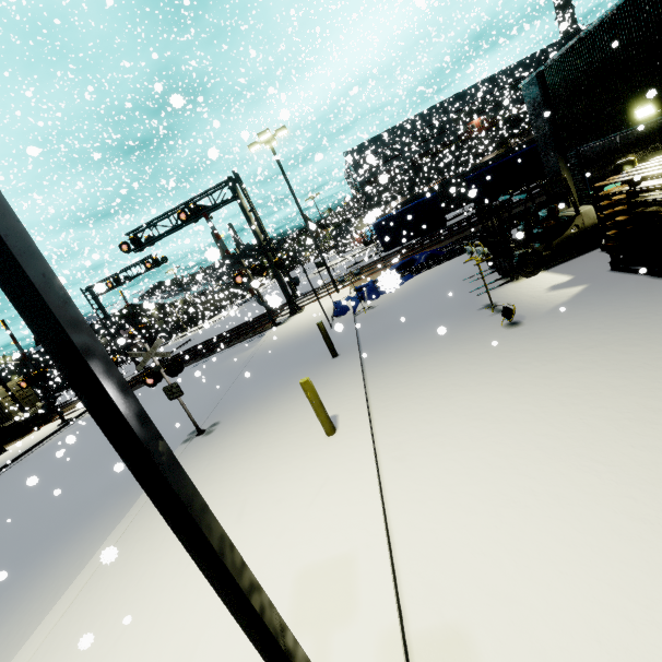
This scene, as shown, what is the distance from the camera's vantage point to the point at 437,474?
4546 millimetres

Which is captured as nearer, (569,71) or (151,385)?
(151,385)

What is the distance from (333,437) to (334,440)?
12 cm

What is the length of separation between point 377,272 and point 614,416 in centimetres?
1948

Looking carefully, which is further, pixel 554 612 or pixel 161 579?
pixel 161 579

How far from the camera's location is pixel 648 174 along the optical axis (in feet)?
20.5

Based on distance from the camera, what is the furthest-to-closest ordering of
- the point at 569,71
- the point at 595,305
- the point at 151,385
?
the point at 569,71
the point at 151,385
the point at 595,305

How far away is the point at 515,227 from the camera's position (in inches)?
680

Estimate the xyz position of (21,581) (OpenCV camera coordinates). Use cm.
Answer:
(-630, 510, 692)

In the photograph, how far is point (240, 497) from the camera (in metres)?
5.78

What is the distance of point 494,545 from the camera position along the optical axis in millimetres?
3381

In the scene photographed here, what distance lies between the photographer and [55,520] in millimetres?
9095

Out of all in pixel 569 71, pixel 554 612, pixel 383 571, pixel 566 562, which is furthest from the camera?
pixel 569 71

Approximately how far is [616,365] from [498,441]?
7.00 feet

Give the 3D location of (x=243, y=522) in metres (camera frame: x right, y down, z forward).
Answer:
(-1.32, 2.87, 5.14)

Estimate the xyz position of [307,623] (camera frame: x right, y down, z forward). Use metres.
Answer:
(-0.23, 2.80, 3.29)

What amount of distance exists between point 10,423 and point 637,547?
114 feet

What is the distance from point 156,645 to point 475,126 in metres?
68.5

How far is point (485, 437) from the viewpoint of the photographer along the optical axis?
4794 mm

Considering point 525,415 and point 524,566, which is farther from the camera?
point 525,415

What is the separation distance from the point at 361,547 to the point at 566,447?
104 inches

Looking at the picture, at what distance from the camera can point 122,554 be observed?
575 centimetres

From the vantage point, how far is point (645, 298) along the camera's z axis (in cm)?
631
